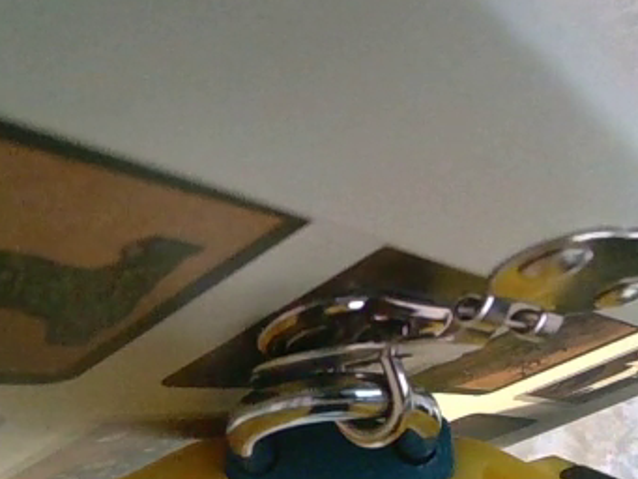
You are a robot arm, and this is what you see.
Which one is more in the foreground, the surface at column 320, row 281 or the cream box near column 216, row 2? cream box near column 216, row 2
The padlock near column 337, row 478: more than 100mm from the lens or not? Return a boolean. False
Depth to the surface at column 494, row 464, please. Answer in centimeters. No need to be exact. 8
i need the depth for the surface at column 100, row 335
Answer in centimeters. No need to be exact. 7
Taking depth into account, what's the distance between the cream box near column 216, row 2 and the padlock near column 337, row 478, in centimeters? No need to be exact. 6
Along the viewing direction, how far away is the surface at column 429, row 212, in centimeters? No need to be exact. 7
